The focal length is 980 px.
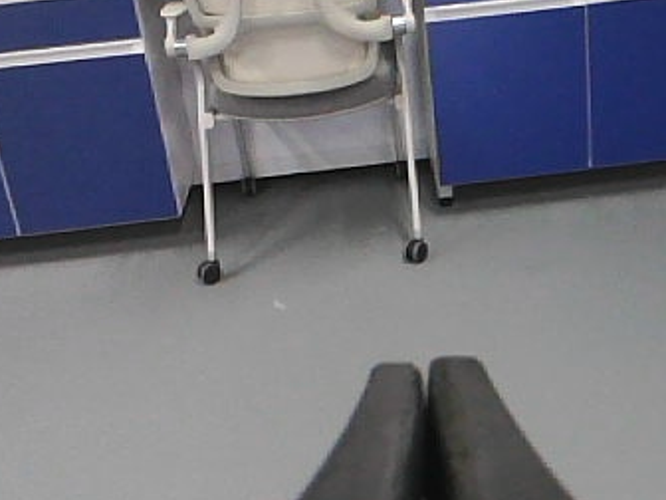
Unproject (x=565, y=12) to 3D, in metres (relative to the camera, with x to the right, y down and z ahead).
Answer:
(0.549, -0.559, 2.229)

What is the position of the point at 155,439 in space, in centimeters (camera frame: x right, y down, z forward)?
(-30.5, 32.8, 177.6)

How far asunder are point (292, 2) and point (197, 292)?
686 millimetres

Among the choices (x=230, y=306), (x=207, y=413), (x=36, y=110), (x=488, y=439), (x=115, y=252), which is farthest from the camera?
(x=115, y=252)

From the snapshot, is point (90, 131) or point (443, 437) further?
point (90, 131)

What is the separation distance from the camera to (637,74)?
2.300 metres

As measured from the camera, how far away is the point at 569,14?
2.232 m

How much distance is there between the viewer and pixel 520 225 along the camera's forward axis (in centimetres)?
234.9

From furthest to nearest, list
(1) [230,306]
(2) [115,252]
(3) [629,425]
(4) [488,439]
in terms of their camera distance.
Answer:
(2) [115,252] → (1) [230,306] → (3) [629,425] → (4) [488,439]

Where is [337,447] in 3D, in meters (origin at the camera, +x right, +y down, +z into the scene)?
(0.001, 0.019, 0.097)

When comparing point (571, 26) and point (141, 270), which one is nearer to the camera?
point (571, 26)

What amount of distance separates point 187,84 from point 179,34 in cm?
33.8

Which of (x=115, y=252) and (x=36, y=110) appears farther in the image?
(x=115, y=252)

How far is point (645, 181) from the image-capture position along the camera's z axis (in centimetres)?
246.6

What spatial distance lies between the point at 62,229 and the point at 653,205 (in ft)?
4.767

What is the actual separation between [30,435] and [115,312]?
1.405 feet

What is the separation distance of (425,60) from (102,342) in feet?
3.196

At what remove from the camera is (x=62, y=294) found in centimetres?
233.8

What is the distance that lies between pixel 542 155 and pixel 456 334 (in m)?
0.671

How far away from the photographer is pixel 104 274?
239.8cm

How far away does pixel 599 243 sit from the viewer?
2.209 meters

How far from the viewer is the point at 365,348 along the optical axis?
1.940 meters

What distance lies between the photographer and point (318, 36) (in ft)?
6.792
